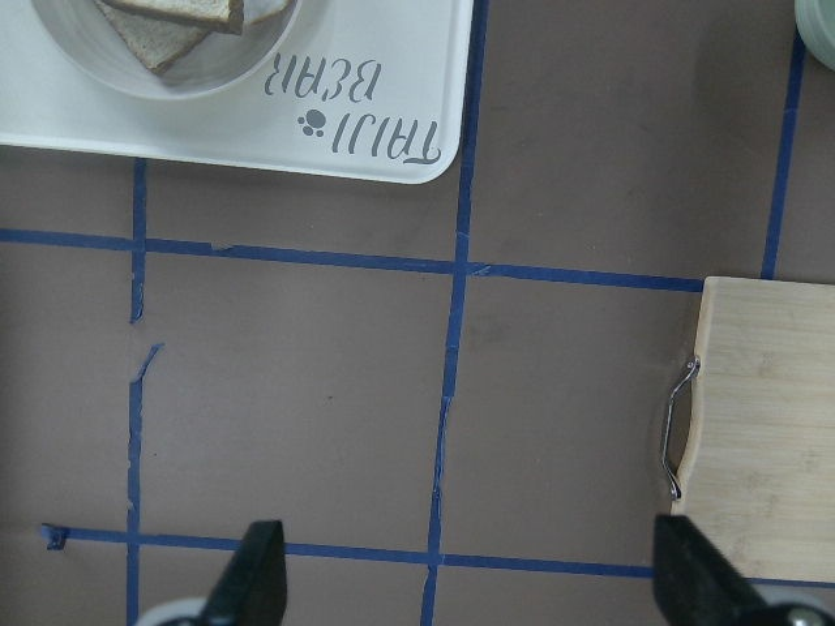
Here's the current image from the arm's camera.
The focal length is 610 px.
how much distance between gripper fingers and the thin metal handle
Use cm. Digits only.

36.5

